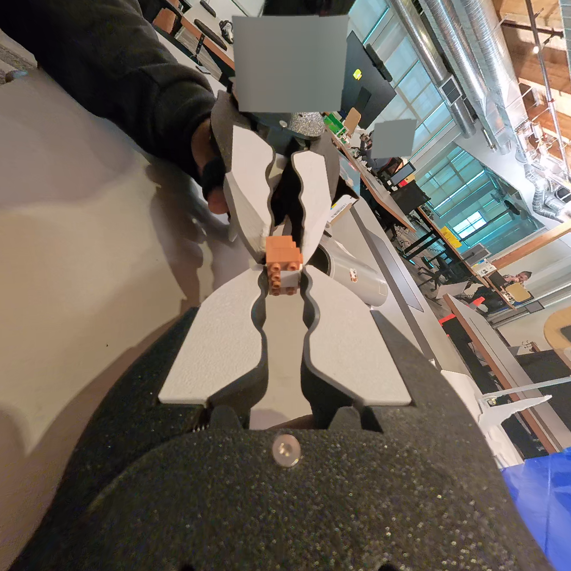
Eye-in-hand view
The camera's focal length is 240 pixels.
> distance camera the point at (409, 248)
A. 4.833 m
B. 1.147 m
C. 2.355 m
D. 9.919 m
A
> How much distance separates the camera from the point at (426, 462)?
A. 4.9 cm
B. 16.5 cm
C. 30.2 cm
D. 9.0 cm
A
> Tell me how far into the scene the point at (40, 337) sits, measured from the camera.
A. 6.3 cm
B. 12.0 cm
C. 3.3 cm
B
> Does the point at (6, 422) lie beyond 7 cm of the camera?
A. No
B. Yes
B
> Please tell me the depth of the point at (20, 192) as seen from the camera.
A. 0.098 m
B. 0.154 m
B
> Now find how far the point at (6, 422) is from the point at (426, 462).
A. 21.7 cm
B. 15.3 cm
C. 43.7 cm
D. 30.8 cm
B
